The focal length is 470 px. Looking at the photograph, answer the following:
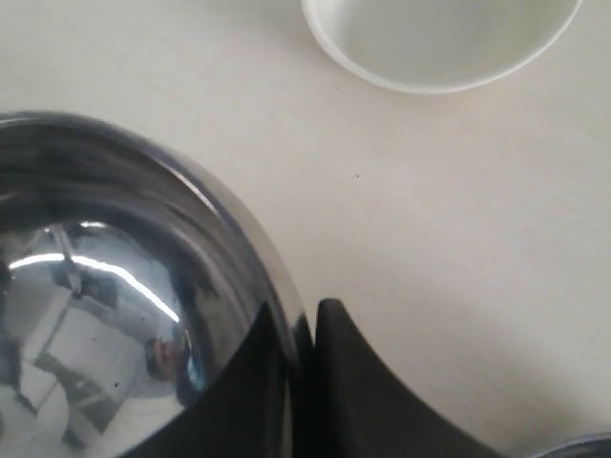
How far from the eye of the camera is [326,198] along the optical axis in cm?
26.0

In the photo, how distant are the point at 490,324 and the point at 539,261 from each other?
3.8 centimetres

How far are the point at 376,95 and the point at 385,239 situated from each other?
0.08m

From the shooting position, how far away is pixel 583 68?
0.792ft

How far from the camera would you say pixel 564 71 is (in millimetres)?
243

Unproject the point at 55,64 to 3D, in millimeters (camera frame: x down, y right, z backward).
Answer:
(-100, -171, -327)

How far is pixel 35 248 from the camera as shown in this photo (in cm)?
15.2

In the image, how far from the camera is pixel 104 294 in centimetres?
14.8

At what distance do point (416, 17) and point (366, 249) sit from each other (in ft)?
0.44

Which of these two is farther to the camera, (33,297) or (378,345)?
(378,345)

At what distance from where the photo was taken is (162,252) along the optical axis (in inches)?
5.85

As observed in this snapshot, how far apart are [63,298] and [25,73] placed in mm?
251

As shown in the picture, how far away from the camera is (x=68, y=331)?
0.483 feet

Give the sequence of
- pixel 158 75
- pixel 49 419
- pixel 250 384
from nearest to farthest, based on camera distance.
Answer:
pixel 250 384
pixel 49 419
pixel 158 75

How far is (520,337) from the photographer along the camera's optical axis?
0.730ft

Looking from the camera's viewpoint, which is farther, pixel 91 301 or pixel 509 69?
pixel 509 69

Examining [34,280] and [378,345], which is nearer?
[34,280]

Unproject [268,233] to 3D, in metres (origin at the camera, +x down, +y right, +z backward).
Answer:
(0.013, -0.020, -0.264)

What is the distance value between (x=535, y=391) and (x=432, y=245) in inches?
3.12

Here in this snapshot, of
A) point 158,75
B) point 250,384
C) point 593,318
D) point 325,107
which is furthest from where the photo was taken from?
point 158,75

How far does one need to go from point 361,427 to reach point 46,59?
350 mm

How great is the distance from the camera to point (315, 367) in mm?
91

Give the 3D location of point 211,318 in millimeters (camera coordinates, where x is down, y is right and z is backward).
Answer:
(34, -29, -145)
